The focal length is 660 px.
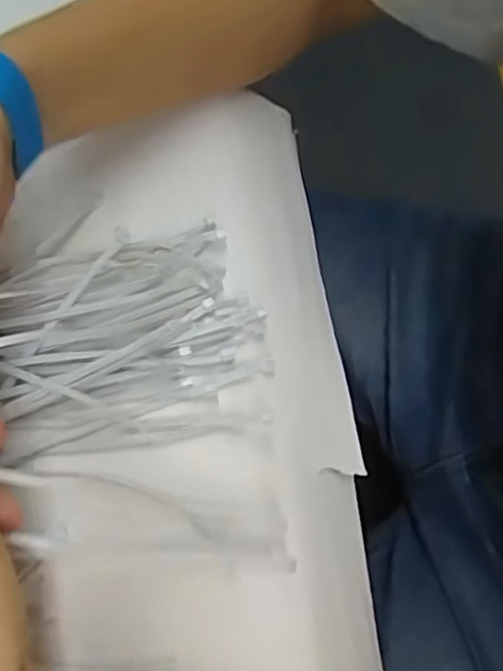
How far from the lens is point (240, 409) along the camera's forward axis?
0.316 m

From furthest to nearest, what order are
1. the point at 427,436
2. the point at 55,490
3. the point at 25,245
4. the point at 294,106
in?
the point at 294,106 > the point at 427,436 > the point at 25,245 > the point at 55,490

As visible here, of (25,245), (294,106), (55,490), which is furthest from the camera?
(294,106)

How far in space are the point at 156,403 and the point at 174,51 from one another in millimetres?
173

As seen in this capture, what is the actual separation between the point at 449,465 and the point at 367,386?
0.308ft

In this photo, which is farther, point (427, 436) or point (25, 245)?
point (427, 436)

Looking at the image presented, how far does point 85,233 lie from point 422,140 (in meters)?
0.390

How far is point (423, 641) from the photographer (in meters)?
0.466

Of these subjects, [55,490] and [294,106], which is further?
[294,106]

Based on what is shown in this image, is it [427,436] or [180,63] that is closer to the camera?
[180,63]

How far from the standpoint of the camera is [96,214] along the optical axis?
33.9 centimetres

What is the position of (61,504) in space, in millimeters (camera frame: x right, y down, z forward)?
(-87, 78, 286)

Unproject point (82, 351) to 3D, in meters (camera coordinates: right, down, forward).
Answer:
(-0.081, 0.008, 0.302)

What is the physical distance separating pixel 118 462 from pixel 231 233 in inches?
5.04

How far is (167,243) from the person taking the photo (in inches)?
13.28

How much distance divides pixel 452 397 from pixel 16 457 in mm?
334

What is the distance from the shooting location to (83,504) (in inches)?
11.34

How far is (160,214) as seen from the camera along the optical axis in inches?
13.62

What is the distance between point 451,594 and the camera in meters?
0.481

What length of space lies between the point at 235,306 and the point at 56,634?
0.568 ft

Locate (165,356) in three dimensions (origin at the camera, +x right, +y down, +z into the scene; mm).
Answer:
(-43, 11, 314)

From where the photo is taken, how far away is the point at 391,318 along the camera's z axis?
52.6 centimetres

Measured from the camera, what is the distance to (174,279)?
32.9 cm
